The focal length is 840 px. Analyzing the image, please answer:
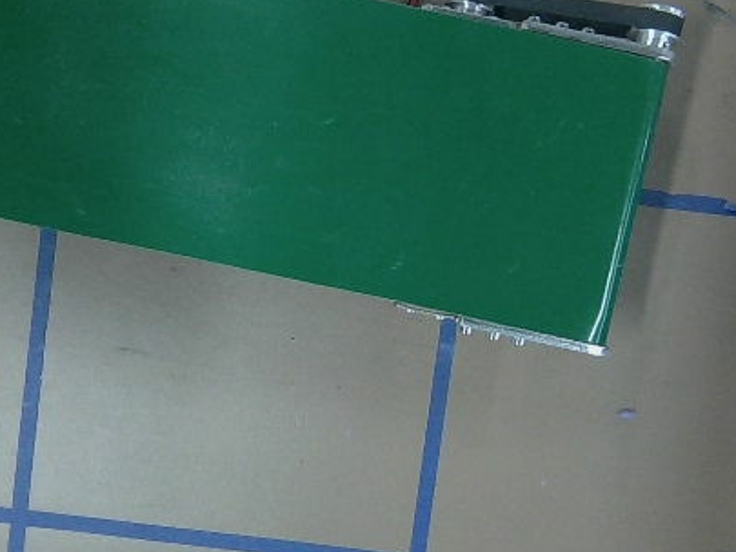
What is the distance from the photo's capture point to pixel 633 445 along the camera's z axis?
508 millimetres

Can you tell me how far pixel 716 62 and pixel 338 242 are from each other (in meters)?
0.25

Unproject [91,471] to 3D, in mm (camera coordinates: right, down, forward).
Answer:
(-168, 119, 519)

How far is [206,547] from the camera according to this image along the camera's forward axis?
0.52 metres

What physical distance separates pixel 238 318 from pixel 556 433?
0.672 ft

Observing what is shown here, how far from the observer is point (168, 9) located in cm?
42.9

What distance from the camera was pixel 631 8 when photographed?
0.43 meters

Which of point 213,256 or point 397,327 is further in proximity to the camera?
point 397,327

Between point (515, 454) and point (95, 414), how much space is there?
256 mm

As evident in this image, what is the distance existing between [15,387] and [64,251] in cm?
8.9

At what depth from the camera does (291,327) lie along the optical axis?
50.8cm

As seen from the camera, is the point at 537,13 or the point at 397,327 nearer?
the point at 537,13

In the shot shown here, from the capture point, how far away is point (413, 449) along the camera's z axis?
0.51 m

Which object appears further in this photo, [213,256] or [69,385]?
[69,385]

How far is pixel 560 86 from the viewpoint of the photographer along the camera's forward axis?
1.386 feet

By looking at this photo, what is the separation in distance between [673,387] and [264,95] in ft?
0.97

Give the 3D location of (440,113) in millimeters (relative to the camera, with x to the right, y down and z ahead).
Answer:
(37, -83, 427)

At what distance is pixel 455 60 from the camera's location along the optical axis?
0.42 metres

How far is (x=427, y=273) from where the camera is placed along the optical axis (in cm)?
43.1

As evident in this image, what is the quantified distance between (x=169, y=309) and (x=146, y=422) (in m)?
0.07

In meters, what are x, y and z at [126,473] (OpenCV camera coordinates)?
(-0.147, 0.120, 0.519)
